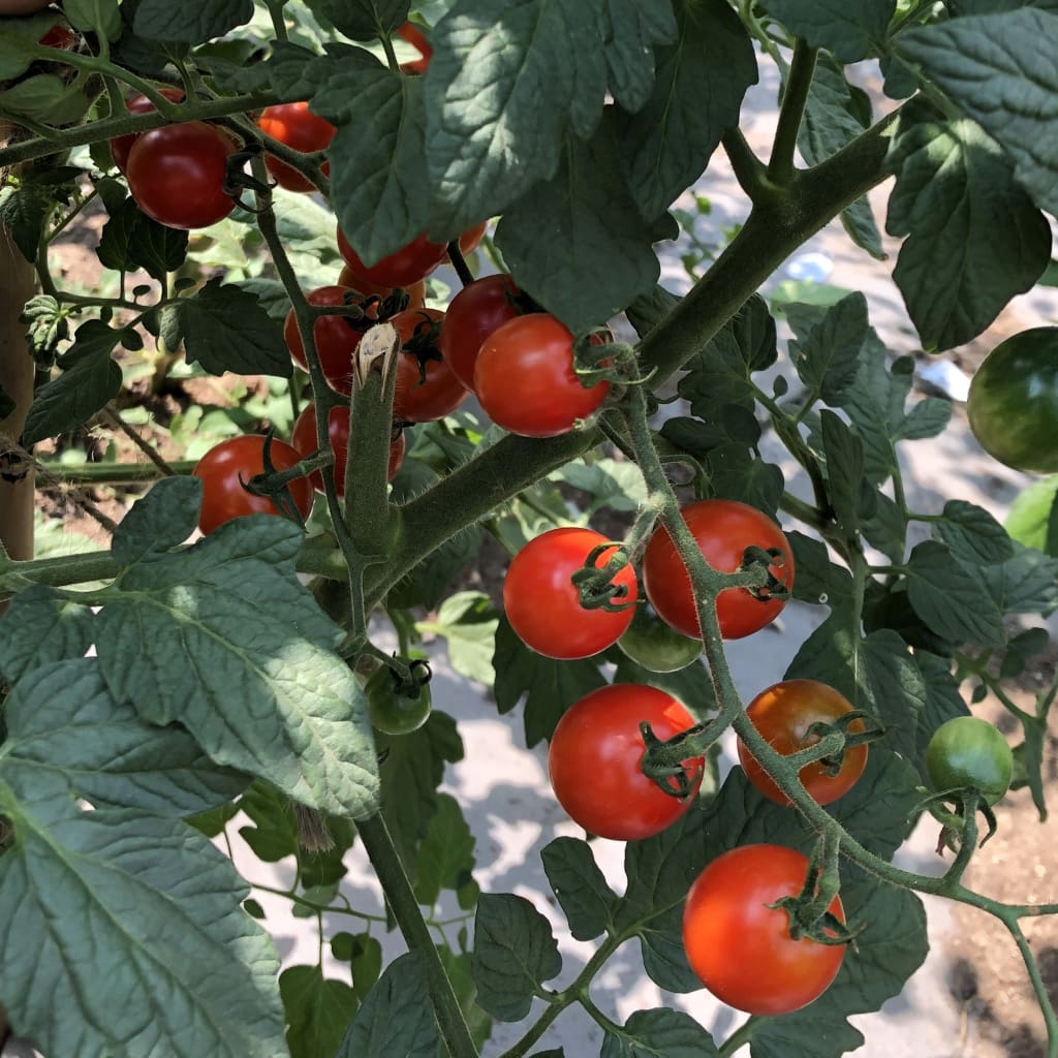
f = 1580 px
Check whether the distance from the camera to the green leaf @ (243, 663) exceeds 400 millimetres. (Y/N)

N

Check whether the distance from the camera to the ripe red tomato @ (755, 933) exceeds 700 millimetres. (Y/N)

N

Check whether the distance from the camera to the green stem @ (791, 113) exceeds 190 millimetres. (Y/N)

Y

Check whether the distance from the camera to the tomato calyx @ (603, 580) exceeds 100 millimetres. (Y/N)

Y

Check whether the distance from the camera to the green unripe tomato @ (969, 757) exceeds 200 millimetres. (Y/N)

Y

Check whether the distance from the camera to point (53, 873) exceeds 500 millimetres. (Y/N)

N

What depth would a depth sensor at the camera report for point (523, 252)?

About 279 millimetres

